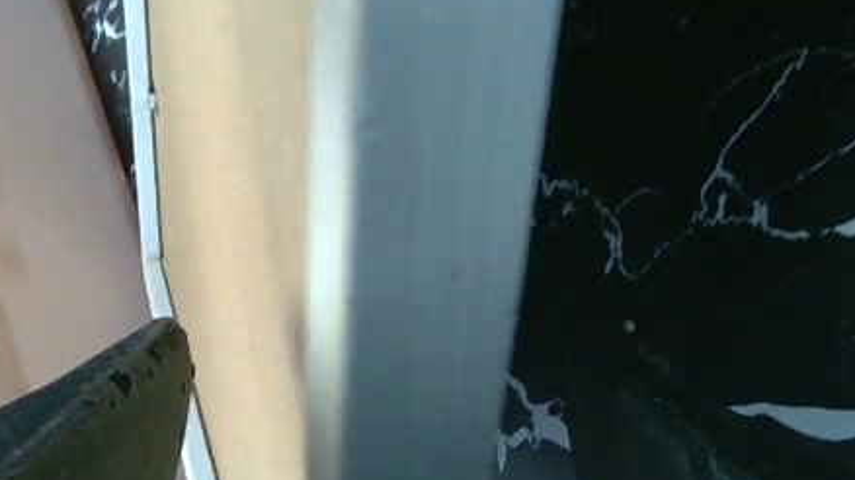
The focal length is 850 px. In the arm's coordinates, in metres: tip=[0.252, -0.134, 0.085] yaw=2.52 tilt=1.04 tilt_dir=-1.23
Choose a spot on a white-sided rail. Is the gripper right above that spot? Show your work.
White-sided rail: at (436, 149)
Spot straight below the gripper: (643, 247)
Error right in the image: about 0.048 m (measured parallel to the ground, though from here the point appears left of the landing spot)
Error up in the image: about 0.048 m
Image right, in the arm's axes = (cos(yaw), sin(yaw)) = (cos(2.52), sin(2.52)) = (-0.813, 0.582)
Image up, in the arm's axes = (-sin(yaw), cos(yaw)) = (-0.582, -0.813)
Move = error right * image right + error up * image up = 0.048 * (-0.813, 0.582) + 0.048 * (-0.582, -0.813) = (-0.067, -0.011) m
New position = tip + move = (0.252, -0.134) + (-0.067, -0.011) = (0.185, -0.145) m
Distance to move = sqrt((-0.067)^2 + (-0.011)^2) = 0.068 m
Lined up (within 0.02 m)? 0.068 >= 0.02, so no
